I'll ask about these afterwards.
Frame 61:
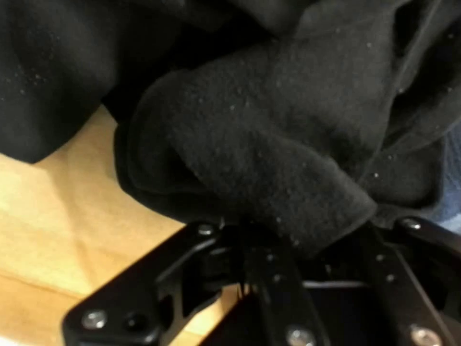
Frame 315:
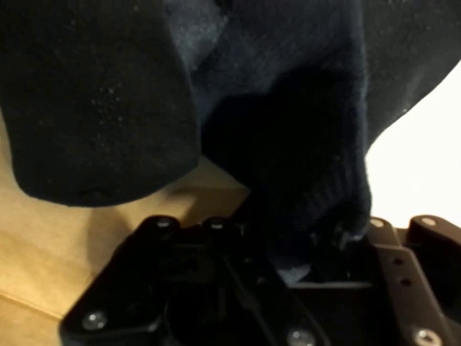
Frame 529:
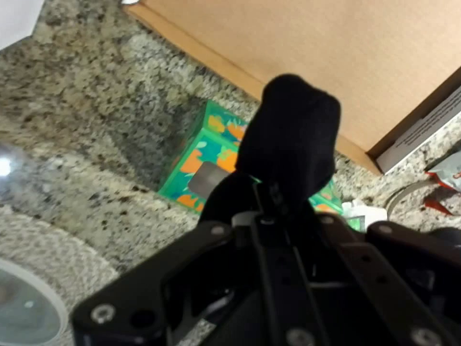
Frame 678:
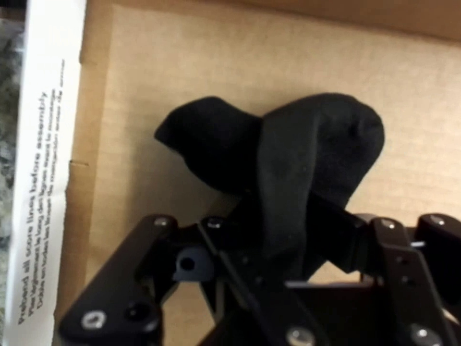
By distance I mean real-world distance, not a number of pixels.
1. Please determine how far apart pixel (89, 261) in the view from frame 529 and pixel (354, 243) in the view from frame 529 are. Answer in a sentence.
The distance separating pixel (89, 261) in the view from frame 529 and pixel (354, 243) in the view from frame 529 is roughly 48.7 cm.
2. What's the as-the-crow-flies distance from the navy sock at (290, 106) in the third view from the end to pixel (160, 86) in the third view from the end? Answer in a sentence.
The vector from the navy sock at (290, 106) in the third view from the end to pixel (160, 86) in the third view from the end has a length of 4.9 cm.
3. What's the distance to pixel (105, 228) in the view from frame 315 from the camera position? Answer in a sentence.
Looking through the camera, pixel (105, 228) in the view from frame 315 is about 16.9 cm away.
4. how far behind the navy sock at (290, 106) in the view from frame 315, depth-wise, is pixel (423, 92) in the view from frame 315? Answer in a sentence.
The extra depth of pixel (423, 92) in the view from frame 315 over the navy sock at (290, 106) in the view from frame 315 is 2.1 cm.
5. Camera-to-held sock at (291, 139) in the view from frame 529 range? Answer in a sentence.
The depth of the held sock at (291, 139) in the view from frame 529 is 13.6 cm.
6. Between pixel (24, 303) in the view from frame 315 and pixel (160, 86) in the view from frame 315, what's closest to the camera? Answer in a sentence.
From the camera's viewpoint, the closer of pixel (24, 303) in the view from frame 315 and pixel (160, 86) in the view from frame 315 is pixel (160, 86) in the view from frame 315.
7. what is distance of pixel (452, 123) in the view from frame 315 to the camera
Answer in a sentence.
Pixel (452, 123) in the view from frame 315 is at a depth of 16.4 cm.
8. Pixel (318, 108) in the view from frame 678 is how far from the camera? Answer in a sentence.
Pixel (318, 108) in the view from frame 678 sits 14.5 cm from the camera.
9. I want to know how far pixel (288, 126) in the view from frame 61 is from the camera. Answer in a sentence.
Pixel (288, 126) in the view from frame 61 sits 11.9 cm from the camera.
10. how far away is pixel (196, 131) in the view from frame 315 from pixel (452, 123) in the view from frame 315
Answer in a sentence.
The vector from pixel (452, 123) in the view from frame 315 to pixel (196, 131) in the view from frame 315 has a length of 11.7 cm.
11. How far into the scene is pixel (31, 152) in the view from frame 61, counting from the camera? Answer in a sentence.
In camera coordinates, pixel (31, 152) in the view from frame 61 has a depth of 18.2 cm.
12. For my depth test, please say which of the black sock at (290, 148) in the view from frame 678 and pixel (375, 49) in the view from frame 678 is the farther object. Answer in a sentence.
Of the two, the black sock at (290, 148) in the view from frame 678 and pixel (375, 49) in the view from frame 678, the farther is pixel (375, 49) in the view from frame 678.
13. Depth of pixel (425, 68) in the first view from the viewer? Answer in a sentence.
The range from the camera to pixel (425, 68) in the first view is 14.1 cm.
